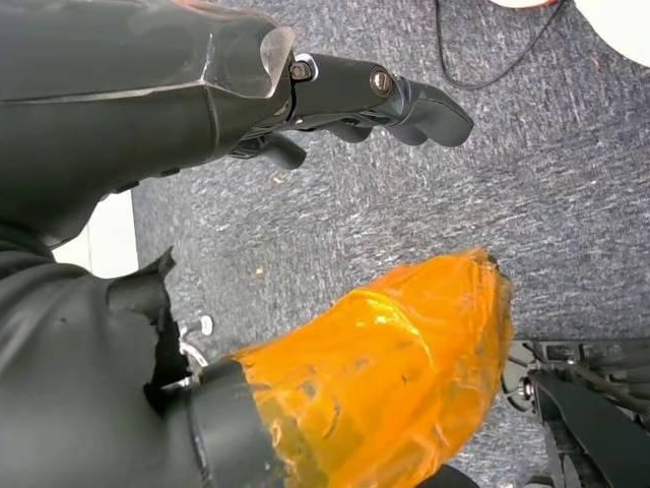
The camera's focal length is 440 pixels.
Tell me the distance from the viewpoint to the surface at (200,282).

about 47.5 in

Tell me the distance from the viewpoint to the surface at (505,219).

about 24.2 in

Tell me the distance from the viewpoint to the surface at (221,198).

about 44.3 in

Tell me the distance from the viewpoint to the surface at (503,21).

about 24.0 in

